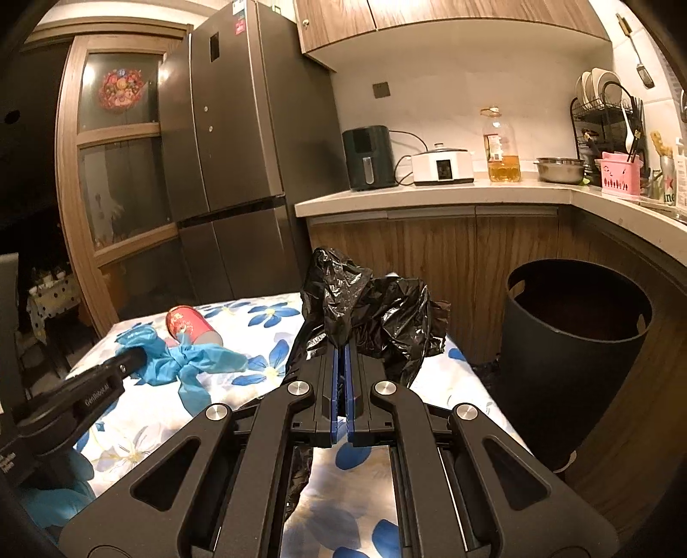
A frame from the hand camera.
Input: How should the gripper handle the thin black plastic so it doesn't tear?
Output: Grip a gathered part and lift gently
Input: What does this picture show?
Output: A gripper holds a black plastic bag over a table with a blue-flowered cloth in a kitchen, with a fridge, a counter and a black bin around it.
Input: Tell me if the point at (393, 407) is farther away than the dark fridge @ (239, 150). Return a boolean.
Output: false
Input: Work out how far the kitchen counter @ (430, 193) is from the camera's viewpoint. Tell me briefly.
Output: Estimated at 29.5 inches.
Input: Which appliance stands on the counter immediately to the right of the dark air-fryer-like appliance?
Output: A white cooker with a lid
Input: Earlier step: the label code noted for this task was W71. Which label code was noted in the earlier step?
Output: W71
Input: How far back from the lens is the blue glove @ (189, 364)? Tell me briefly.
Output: 7.5 inches.
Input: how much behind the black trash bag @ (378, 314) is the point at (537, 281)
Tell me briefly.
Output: The gap is 7.7 inches.
